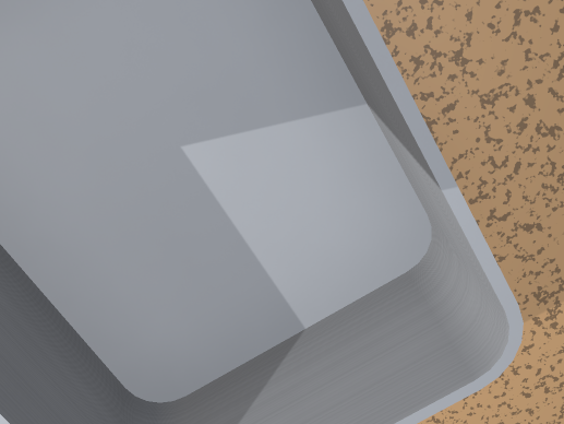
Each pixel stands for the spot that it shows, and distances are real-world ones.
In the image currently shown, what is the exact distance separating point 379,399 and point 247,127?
0.415 feet

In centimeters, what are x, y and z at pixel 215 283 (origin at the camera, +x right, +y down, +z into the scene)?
(-3.2, 3.4, 33.3)

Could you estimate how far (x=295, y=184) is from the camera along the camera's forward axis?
0.317 meters

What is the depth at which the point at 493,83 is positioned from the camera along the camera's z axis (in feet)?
1.031

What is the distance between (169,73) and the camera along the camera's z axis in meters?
0.288

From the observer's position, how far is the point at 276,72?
0.967ft

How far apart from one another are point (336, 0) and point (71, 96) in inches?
5.05

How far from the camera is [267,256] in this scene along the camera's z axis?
0.330 metres

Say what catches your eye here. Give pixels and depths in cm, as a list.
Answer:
- bin (165, 192): 31.0 cm

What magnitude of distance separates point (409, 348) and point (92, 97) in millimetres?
172

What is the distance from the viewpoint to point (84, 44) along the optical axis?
0.278m

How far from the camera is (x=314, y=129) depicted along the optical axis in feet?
1.009

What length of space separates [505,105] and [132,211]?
0.578 feet

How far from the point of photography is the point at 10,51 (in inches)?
10.83

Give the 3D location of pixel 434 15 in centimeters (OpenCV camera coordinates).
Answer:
(6.5, -8.4, 29.8)
